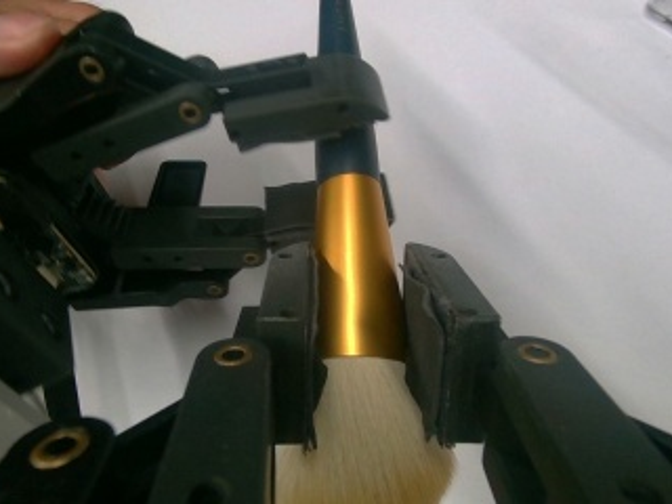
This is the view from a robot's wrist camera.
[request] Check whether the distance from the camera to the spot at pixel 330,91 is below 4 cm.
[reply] No.
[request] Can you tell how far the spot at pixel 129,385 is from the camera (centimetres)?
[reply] 19.2 cm.
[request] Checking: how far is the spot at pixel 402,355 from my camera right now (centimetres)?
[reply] 9.0 cm.
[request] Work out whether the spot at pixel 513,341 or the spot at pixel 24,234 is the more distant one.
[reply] The spot at pixel 24,234.
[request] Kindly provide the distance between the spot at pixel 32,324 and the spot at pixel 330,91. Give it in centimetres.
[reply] 8.5 cm.
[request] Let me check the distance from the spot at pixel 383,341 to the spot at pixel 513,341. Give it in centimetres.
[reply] 2.4 cm.
